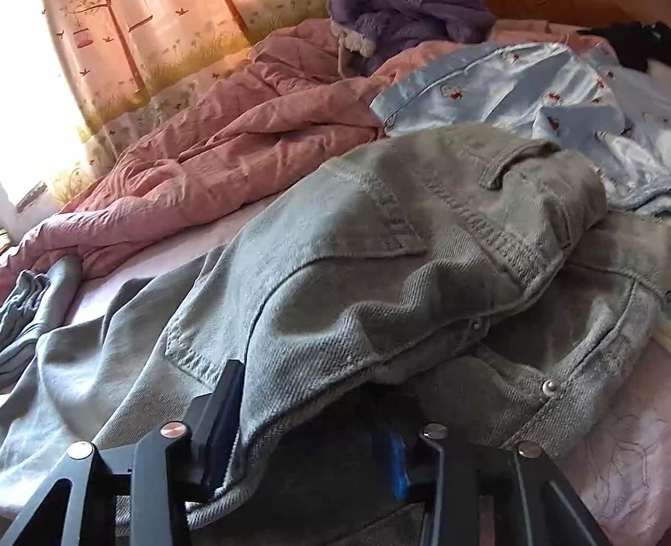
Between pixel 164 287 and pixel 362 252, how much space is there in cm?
17.4

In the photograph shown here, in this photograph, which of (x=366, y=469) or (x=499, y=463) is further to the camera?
(x=366, y=469)

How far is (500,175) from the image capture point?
15.5 cm

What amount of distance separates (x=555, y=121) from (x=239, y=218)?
1.307 ft

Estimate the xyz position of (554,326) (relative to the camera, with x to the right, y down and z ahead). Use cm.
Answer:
(9.4, 2.2, 11.6)

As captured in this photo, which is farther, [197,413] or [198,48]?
[198,48]

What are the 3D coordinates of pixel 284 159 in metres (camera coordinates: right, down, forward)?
(-0.071, -0.164, 0.448)

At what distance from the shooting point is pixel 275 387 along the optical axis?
3.33 inches

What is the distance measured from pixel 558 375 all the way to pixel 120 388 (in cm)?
22.7

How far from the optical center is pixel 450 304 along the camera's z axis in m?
0.111

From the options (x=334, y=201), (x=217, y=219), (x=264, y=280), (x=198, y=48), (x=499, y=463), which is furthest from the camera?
(x=198, y=48)

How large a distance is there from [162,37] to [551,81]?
4.311 ft

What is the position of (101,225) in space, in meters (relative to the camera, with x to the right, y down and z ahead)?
(-0.399, -0.086, 0.451)

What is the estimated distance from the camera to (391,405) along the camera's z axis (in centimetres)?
8.7

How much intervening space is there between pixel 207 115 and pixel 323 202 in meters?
0.723

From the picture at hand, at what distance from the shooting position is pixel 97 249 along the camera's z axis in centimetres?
48.4

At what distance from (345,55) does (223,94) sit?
33.6 centimetres

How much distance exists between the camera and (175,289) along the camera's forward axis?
0.225 meters

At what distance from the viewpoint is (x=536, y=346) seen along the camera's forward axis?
11.4cm

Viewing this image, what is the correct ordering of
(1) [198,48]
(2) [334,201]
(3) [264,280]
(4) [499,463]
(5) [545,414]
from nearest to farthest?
1. (4) [499,463]
2. (5) [545,414]
3. (3) [264,280]
4. (2) [334,201]
5. (1) [198,48]

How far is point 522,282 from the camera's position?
114mm

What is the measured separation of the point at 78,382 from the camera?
0.177 metres
